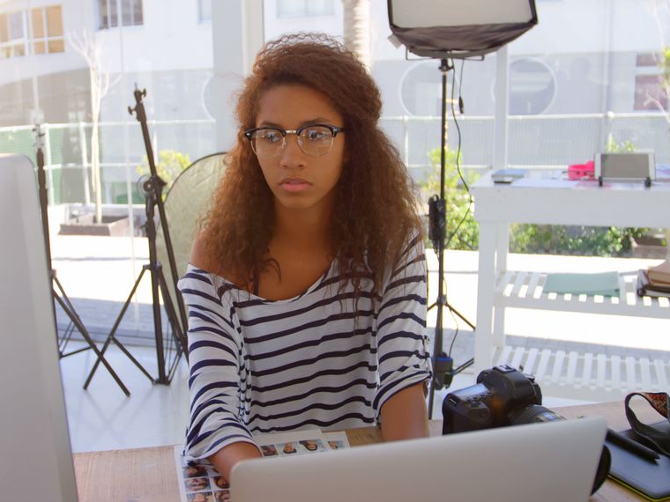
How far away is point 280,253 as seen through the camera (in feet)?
4.58

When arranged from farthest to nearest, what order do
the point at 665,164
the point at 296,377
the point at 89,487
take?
the point at 665,164, the point at 296,377, the point at 89,487

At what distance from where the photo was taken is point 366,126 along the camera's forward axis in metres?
1.38

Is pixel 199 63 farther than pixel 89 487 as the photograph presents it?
Yes

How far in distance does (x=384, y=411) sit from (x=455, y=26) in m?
1.51

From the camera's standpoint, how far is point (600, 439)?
67cm

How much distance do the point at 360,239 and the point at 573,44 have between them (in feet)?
8.73

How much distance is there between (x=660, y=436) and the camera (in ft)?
3.51

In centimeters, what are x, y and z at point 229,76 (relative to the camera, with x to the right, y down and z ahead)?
(-48, -79, 329)

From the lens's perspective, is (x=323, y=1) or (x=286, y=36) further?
(x=323, y=1)

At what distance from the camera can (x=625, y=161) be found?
9.11ft

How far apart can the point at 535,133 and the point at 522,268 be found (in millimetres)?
854

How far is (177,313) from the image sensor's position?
340 centimetres

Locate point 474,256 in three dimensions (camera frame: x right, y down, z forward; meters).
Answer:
(0.95, 0.04, 5.09)

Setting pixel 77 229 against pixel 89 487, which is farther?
pixel 77 229

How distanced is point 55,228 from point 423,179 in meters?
2.14

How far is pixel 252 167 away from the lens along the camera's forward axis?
1452 millimetres

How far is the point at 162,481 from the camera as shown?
102 cm

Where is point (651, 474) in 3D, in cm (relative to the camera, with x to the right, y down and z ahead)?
(43, 30, 103)

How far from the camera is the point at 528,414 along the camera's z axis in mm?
985

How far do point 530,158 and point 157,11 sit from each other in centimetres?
206

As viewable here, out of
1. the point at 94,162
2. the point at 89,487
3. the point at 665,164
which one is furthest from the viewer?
the point at 94,162

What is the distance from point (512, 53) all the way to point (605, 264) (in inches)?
54.8
